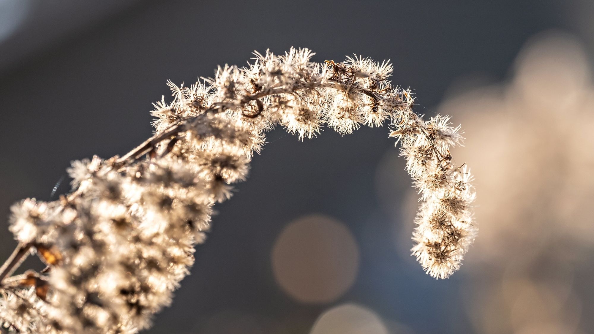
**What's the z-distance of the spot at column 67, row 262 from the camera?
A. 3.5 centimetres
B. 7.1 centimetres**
B. 7.1 centimetres

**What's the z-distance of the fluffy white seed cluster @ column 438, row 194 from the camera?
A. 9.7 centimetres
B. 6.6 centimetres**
A. 9.7 centimetres

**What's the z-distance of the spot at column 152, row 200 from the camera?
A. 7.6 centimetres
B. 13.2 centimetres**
A. 7.6 centimetres

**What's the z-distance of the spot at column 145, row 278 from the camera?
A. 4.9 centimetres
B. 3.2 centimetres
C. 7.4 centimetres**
C. 7.4 centimetres

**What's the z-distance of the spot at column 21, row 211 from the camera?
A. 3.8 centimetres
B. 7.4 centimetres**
B. 7.4 centimetres

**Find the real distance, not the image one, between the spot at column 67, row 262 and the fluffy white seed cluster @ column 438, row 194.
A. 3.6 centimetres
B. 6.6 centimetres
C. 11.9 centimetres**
B. 6.6 centimetres

